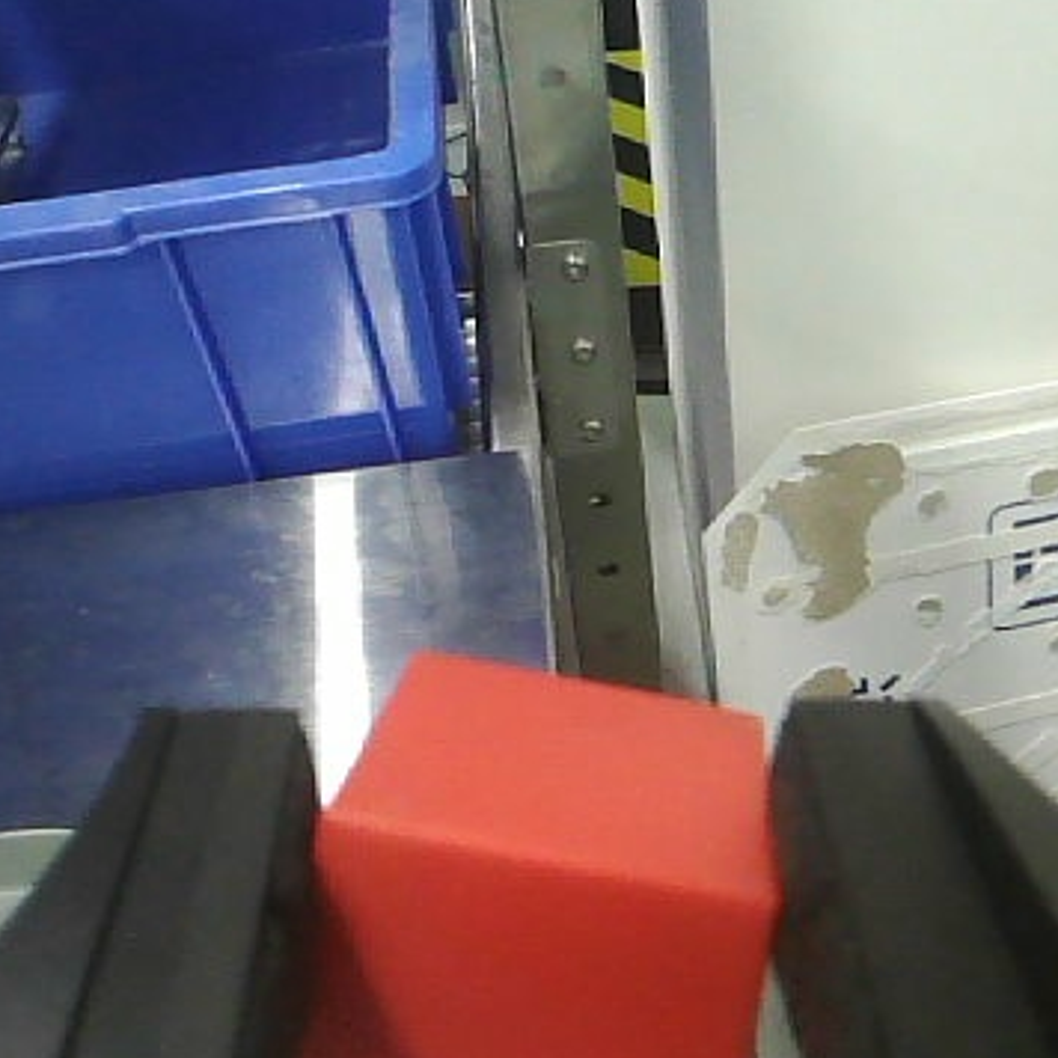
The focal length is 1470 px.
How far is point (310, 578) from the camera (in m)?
0.56
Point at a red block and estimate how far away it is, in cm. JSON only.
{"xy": [536, 934], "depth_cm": 9.4}
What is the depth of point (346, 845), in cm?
9.4
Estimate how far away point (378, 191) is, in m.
0.54
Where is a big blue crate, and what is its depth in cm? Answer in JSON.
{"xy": [40, 310], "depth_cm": 57.5}
